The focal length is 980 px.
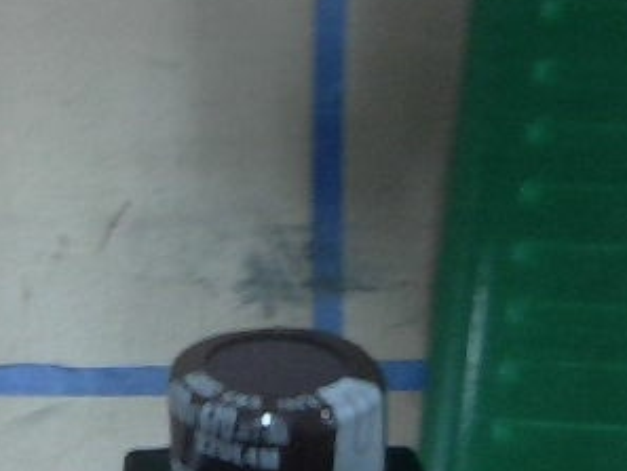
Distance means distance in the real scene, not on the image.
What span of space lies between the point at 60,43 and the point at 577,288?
17.0 cm

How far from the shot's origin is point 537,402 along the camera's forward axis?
0.26 meters

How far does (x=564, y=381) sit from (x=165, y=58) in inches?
5.92

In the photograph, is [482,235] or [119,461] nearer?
[482,235]

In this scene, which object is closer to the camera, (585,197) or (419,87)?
(585,197)

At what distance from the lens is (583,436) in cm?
26.3

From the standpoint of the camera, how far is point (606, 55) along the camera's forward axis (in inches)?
9.89

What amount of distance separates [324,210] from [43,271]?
0.307ft

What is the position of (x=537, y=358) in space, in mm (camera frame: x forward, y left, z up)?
(261, -56, -31)

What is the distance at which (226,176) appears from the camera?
1.026ft

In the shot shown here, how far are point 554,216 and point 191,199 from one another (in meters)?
0.12

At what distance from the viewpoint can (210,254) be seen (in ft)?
1.04

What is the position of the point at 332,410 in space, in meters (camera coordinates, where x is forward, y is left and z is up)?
(0.136, -0.002, -0.024)

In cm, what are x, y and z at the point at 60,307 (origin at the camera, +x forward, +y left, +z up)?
(31.7, 8.3, -2.4)

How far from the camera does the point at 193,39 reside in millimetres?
305

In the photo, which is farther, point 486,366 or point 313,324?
point 313,324

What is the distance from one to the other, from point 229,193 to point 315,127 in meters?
0.04

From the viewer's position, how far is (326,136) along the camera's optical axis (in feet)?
1.02

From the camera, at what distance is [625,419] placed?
0.861ft

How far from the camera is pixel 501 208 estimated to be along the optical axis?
0.851 ft

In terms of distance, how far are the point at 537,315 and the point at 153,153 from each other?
12.8 cm
